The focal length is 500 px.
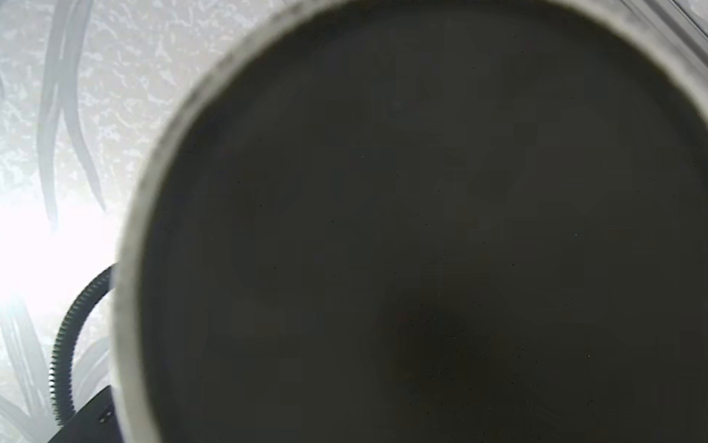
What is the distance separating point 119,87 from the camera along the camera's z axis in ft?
2.117

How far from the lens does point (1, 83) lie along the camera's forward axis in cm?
65.5

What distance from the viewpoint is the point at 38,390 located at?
2.272ft

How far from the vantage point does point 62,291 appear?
676 mm

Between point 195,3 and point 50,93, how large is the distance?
0.189 m

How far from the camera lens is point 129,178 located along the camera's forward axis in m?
0.655

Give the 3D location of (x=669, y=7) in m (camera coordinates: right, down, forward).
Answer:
(0.365, -0.231, 0.544)

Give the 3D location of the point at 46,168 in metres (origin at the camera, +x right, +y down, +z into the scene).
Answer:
(-0.340, -0.051, 0.661)

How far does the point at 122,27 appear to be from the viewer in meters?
0.638

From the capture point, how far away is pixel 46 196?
2.182 ft

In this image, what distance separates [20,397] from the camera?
0.695m

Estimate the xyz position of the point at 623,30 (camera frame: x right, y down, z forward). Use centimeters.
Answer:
(3.2, -2.1, 5.6)

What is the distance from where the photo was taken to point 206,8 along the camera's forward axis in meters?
0.629
